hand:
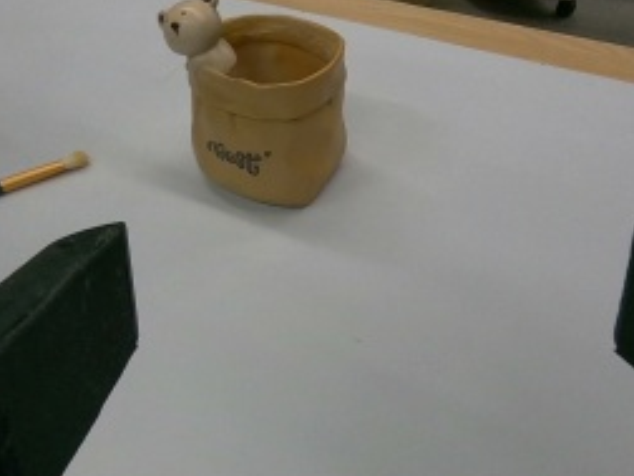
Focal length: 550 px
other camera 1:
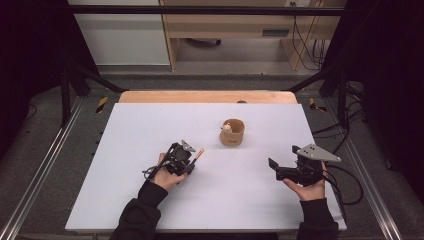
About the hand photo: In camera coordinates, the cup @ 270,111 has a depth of 24.9 cm.
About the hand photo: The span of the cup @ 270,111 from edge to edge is 7.4 cm.
